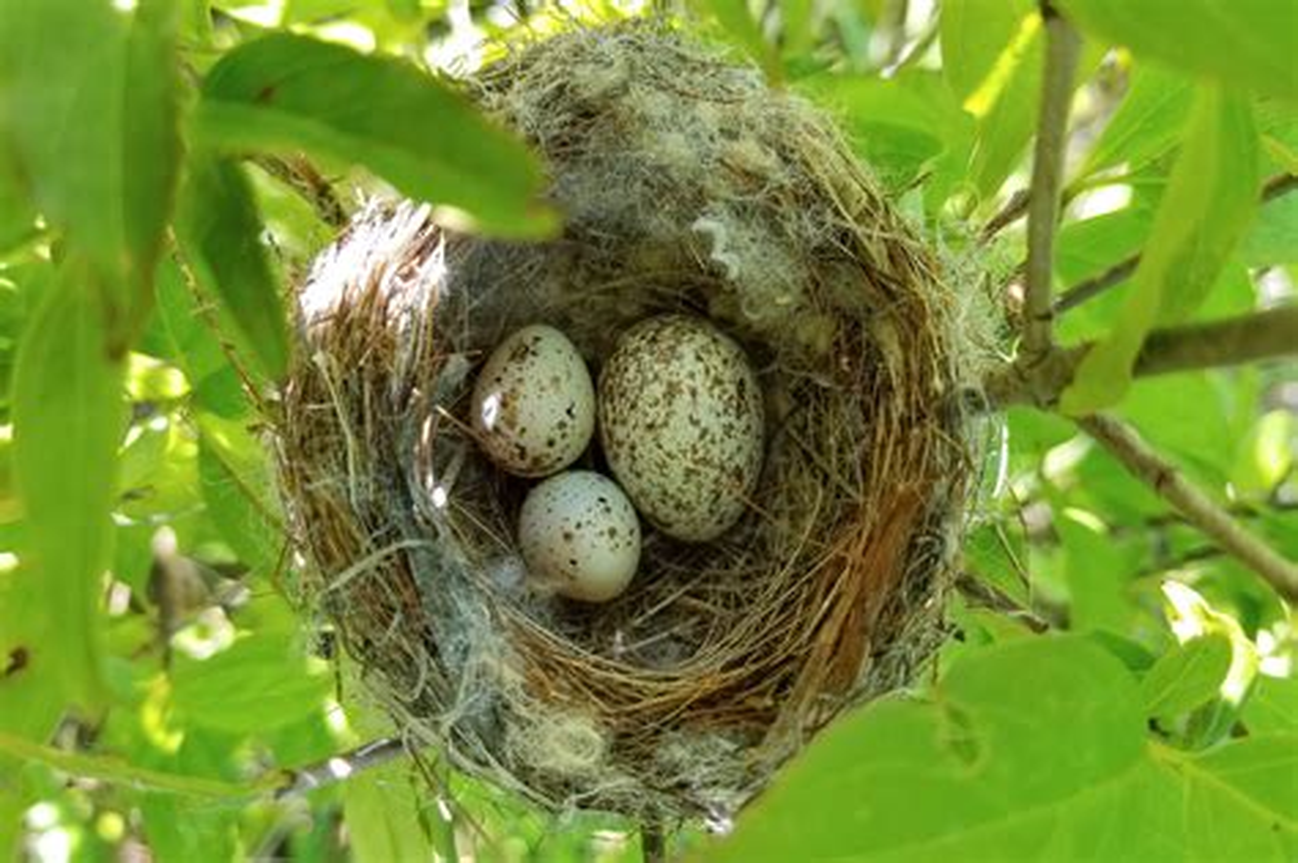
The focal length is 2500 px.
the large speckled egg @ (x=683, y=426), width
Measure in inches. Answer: Around 0.6 inches, I'd say.
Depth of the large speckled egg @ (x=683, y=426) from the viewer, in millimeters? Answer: Roughly 235 millimeters from the viewpoint.
